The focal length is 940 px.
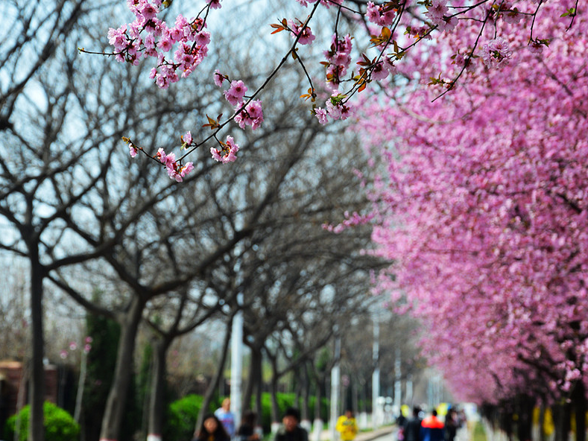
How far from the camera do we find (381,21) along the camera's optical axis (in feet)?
12.2

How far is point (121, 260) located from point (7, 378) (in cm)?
715

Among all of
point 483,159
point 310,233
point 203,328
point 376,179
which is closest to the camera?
point 483,159

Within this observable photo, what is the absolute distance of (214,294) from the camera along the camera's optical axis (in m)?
28.2

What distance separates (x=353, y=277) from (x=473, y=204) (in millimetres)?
24885

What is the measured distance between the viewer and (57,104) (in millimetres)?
15255

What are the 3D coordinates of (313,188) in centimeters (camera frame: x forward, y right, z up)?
(1696, 35, 57)

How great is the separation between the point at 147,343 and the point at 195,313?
27.1 feet

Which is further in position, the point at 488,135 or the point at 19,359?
the point at 19,359

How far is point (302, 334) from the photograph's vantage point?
45.4 metres

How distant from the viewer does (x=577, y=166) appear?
27.7 ft

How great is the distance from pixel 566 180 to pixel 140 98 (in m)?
7.28

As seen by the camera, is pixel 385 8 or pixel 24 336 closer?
pixel 385 8

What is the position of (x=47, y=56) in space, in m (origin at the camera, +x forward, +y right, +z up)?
(10.59, -2.75, 1.82)

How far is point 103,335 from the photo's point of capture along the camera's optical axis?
28.8m

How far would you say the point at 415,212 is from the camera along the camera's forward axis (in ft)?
42.0

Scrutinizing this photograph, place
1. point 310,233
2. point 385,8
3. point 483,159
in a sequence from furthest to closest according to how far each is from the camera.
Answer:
point 310,233, point 483,159, point 385,8

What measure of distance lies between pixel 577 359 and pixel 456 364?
2043 centimetres

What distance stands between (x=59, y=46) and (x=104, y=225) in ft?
9.77

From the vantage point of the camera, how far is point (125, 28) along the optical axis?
383 centimetres

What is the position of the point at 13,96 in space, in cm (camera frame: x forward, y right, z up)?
(1155, -341, 151)

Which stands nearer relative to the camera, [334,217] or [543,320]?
[543,320]

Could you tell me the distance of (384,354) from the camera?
7140 cm
